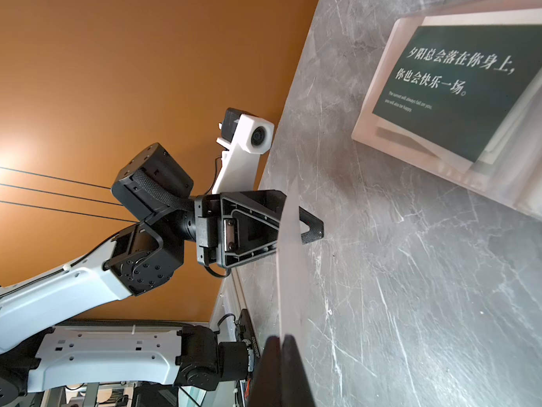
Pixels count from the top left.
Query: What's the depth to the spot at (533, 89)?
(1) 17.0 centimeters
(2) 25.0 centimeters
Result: (1) 17.0 centimeters
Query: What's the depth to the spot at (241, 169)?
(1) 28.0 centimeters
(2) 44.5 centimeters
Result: (1) 28.0 centimeters
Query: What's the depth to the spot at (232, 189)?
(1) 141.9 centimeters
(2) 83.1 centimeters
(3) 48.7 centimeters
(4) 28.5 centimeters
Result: (4) 28.5 centimeters
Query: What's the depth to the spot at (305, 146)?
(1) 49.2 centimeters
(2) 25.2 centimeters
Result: (1) 49.2 centimeters
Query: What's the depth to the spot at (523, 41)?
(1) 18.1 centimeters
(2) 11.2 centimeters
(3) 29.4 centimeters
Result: (1) 18.1 centimeters
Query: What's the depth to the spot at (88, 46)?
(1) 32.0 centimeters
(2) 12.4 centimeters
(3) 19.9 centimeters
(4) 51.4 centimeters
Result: (4) 51.4 centimeters
